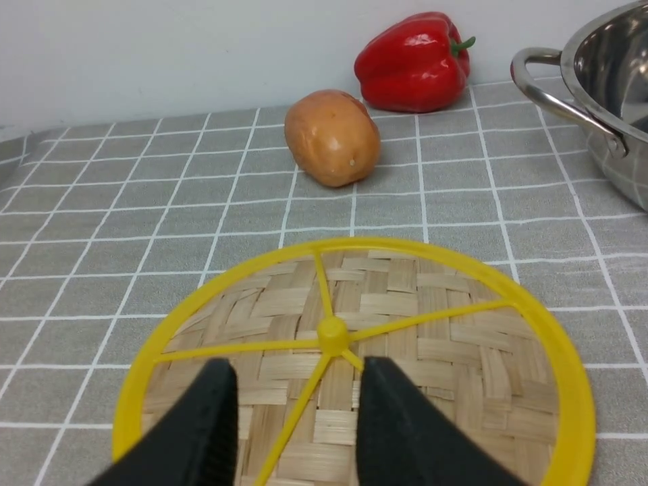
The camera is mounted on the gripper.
Q: How far does point x=630, y=358 lie from the point of view of this shot? [mm]
A: 292 mm
Q: Which one is more distant from the lens: point x=645, y=32 or point x=556, y=401?
A: point x=645, y=32
Q: Now find how far point x=195, y=245 is from point x=556, y=401. [mm]
A: 240 mm
